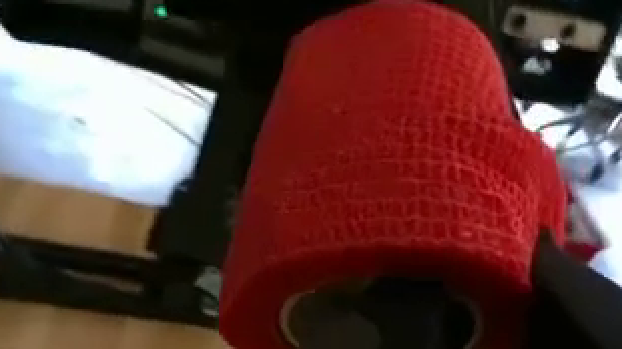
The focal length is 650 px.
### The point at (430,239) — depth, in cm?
about 8.2 centimeters

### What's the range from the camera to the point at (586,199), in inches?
about 128.5 inches

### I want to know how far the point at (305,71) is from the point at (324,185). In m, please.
about 0.027 meters

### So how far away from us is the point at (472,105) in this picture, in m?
about 0.095 meters

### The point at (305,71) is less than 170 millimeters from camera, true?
yep

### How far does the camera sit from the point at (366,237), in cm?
about 8.4 centimeters

